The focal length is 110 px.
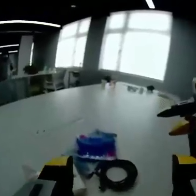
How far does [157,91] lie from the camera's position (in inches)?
61.80

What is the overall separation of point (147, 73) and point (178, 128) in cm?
232.4

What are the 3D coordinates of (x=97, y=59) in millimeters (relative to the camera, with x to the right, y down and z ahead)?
(-53, -1069, 2980)

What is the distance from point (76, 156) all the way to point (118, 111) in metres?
0.46

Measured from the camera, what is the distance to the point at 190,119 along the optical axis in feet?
0.58

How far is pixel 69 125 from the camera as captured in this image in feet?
1.66

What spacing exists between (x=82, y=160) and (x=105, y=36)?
10.055 ft

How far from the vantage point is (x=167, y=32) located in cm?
174.6

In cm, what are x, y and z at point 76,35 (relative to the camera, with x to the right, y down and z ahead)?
(-84.6, -217.2, 336.9)

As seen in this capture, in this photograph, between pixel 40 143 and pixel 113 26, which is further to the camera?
pixel 113 26

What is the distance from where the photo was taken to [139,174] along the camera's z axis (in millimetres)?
252

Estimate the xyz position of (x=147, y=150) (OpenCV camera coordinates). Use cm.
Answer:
(18.8, 20.1, 35.8)

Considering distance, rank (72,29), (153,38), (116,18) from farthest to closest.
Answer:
(72,29), (116,18), (153,38)

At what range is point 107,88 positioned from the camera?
138.7cm

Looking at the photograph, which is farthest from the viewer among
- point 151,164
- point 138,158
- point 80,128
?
point 80,128

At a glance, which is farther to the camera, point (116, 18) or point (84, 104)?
point (116, 18)

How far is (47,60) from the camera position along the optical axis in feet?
14.95

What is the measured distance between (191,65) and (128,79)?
1.47 m

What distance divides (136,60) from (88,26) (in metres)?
2.05

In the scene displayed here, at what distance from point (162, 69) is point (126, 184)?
2.36 m

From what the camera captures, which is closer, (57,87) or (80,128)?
(80,128)

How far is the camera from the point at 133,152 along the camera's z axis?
351 mm

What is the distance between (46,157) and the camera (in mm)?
302
